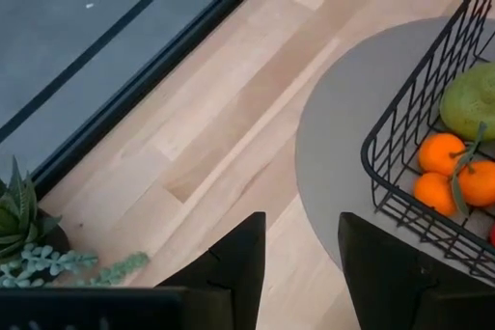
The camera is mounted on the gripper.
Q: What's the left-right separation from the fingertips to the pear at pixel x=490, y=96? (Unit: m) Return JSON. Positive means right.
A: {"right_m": 0.187}
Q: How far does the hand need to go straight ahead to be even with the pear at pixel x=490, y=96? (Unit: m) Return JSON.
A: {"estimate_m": 0.190}
